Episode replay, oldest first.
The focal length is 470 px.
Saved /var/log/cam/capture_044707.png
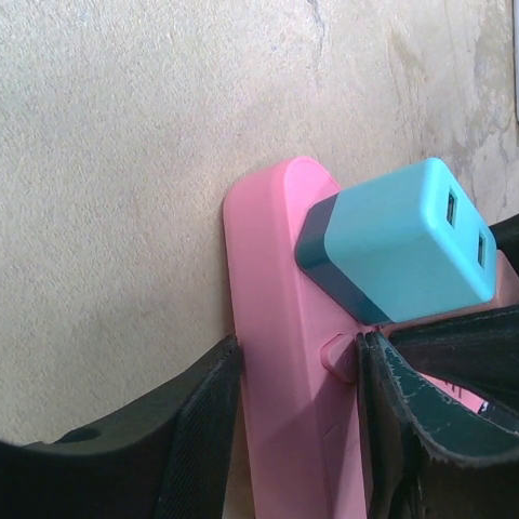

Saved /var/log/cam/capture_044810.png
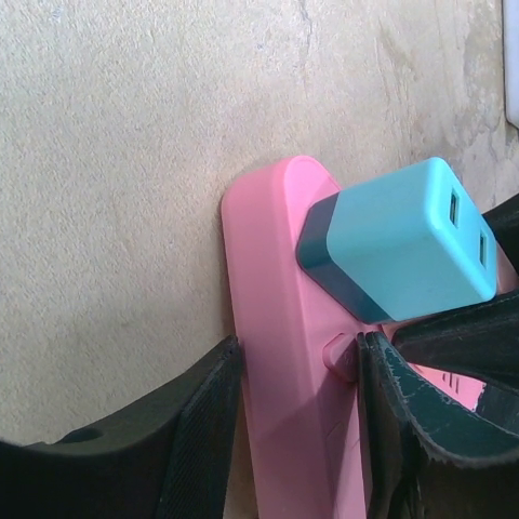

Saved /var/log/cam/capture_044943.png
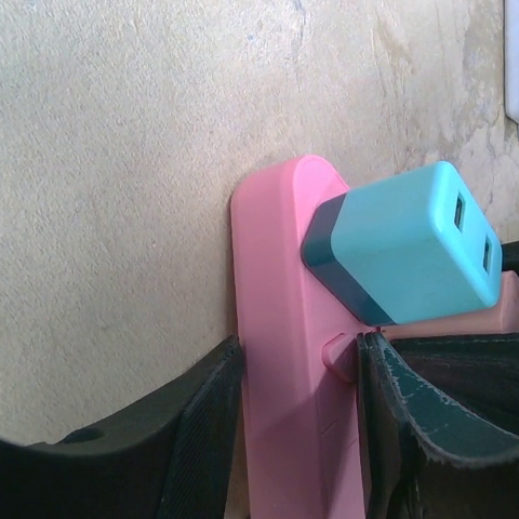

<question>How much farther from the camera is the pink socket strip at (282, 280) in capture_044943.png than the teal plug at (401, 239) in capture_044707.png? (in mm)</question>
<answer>25</answer>
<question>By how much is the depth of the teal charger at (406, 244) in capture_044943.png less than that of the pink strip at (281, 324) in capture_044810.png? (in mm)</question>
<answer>21</answer>
